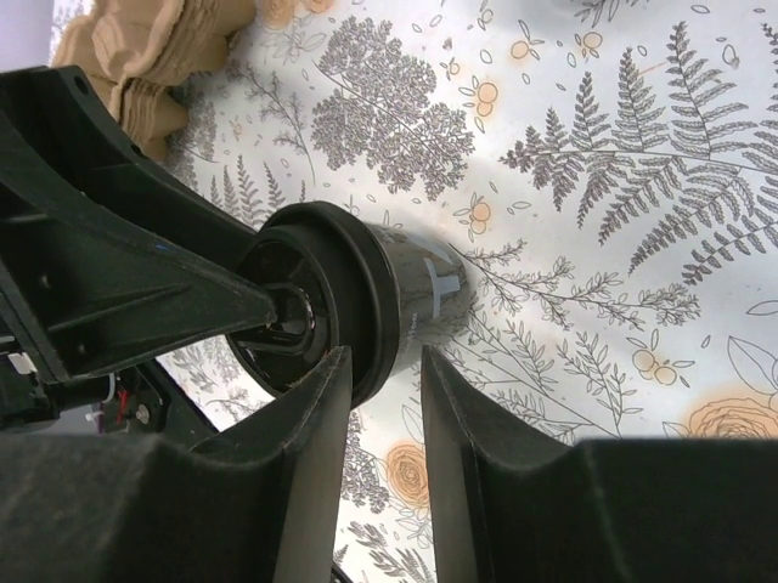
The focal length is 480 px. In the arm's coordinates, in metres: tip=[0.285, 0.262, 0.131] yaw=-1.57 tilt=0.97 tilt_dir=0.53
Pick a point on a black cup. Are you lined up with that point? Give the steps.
Black cup: pixel (382, 290)
Where the gripper would land, going straight down: (524, 319)
Offset right in the image ~ -0.017 m
Offset up in the image ~ 0.019 m
Image right, in the arm's axes = (cos(yaw), sin(yaw)) = (cos(-1.57), sin(-1.57)) = (0.001, -1.000)
Image up, in the arm's axes = (-sin(yaw), cos(yaw)) = (1.000, 0.001)
Move = offset right * image right + offset up * image up = -0.017 * (0.001, -1.000) + 0.019 * (1.000, 0.001) = (0.019, 0.017) m
Goal = tip + move = (0.285, 0.262) + (0.019, 0.017) = (0.304, 0.279) m
Length of the move = sqrt(0.019**2 + 0.017**2) = 0.025 m
Lined up (within 0.02 m)? 0.025 >= 0.02, so no
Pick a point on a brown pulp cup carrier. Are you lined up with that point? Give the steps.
Brown pulp cup carrier: pixel (136, 49)
Where the gripper would land, going straight down: (524, 319)
Offset right in the image ~ -0.251 m
Offset up in the image ~ 0.174 m
Image right, in the arm's axes = (cos(yaw), sin(yaw)) = (cos(-1.57), sin(-1.57)) = (0.001, -1.000)
Image up, in the arm's axes = (-sin(yaw), cos(yaw)) = (1.000, 0.001)
Move = offset right * image right + offset up * image up = -0.251 * (0.001, -1.000) + 0.174 * (1.000, 0.001) = (0.174, 0.251) m
Goal = tip + move = (0.285, 0.262) + (0.174, 0.251) = (0.459, 0.513) m
Length of the move = sqrt(0.174**2 + 0.251**2) = 0.305 m
Lined up (within 0.02 m)? 0.305 >= 0.02, so no
